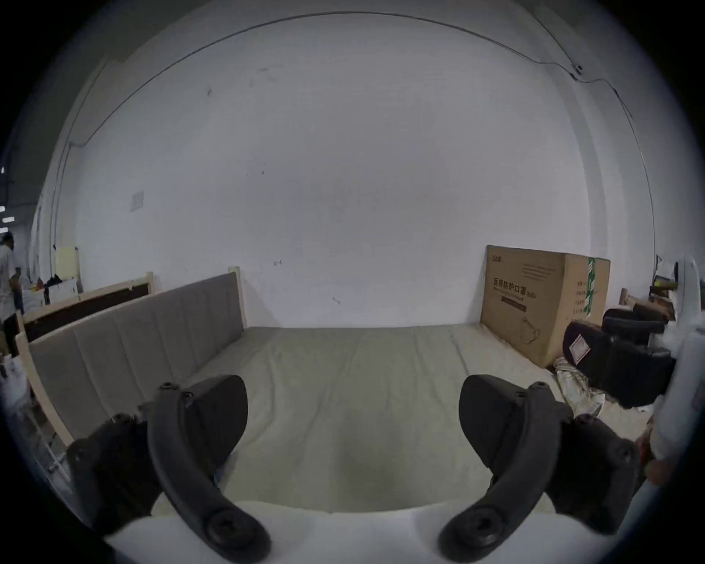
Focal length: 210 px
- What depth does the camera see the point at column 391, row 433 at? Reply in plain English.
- Approximately 45.5 cm.
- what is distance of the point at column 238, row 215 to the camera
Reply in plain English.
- Looks like 107.8 cm.
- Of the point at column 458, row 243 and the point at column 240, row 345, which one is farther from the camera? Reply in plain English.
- It would be the point at column 458, row 243.
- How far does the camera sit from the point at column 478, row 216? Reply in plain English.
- The camera is 108.0 cm from the point at column 478, row 216.
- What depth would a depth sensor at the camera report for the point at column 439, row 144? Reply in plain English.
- I'd estimate 99.7 cm.
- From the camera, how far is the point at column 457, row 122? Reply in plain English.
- The camera is 95.5 cm from the point at column 457, row 122.
